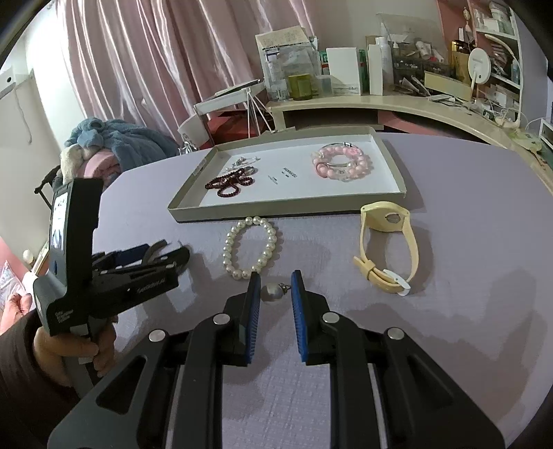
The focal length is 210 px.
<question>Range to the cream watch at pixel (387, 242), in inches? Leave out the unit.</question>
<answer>7.3</answer>
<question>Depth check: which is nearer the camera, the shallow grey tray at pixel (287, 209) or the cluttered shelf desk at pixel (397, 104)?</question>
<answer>shallow grey tray</answer>
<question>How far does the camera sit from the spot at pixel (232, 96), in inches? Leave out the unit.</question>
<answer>23.5</answer>
